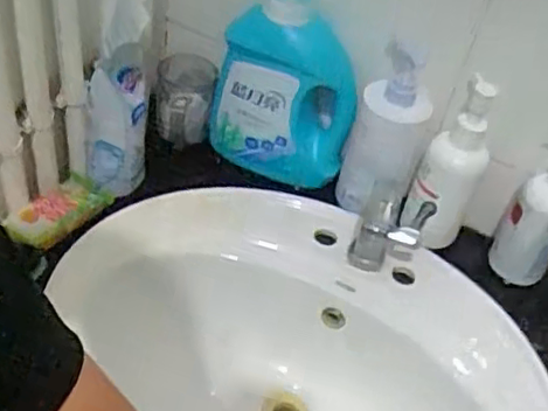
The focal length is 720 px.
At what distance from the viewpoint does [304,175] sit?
0.927 metres

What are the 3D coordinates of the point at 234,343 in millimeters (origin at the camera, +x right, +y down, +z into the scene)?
(-47, 164, 853)

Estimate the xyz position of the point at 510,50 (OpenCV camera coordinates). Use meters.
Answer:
(0.244, -0.160, 0.743)

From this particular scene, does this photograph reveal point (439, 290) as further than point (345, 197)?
No

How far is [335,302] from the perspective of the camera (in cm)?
82.2

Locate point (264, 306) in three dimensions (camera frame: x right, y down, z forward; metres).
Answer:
(-0.011, 0.118, 0.840)

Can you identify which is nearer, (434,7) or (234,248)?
(434,7)

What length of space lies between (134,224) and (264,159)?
0.197m

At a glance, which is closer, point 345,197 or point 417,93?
point 417,93

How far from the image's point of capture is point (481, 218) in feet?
2.824

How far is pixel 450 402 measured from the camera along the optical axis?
79.7cm

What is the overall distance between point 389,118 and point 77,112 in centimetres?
36.0

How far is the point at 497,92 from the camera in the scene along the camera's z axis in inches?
30.48

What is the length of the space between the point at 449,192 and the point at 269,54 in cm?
26.8

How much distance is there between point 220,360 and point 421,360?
0.234 metres

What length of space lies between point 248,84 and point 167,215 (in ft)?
0.618

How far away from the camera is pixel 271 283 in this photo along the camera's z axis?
32.72 inches

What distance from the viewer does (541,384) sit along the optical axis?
0.794 metres

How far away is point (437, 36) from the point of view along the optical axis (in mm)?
773

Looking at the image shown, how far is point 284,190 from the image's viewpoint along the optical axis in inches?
36.66

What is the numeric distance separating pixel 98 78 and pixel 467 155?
1.391 ft
